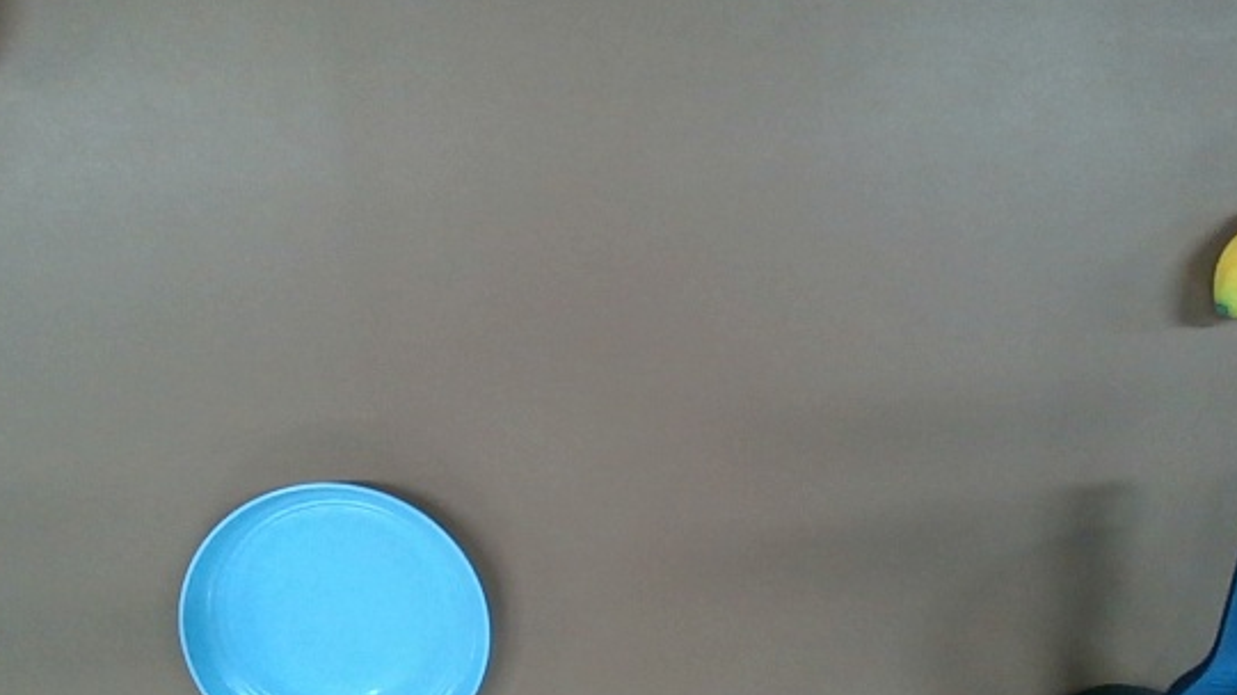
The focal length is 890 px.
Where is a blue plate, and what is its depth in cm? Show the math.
Location: (334, 611)
Endpoints: (181, 625), (488, 625)
Size in the image = 488 - 181 = 307 px
True size ≈ 19.8 cm
Depth = focal length × true size / size in the image = 890 × 19.8 / 307 = 57.4 cm
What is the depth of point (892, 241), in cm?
53.7
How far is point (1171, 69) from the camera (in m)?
0.517
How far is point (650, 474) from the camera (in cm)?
56.9
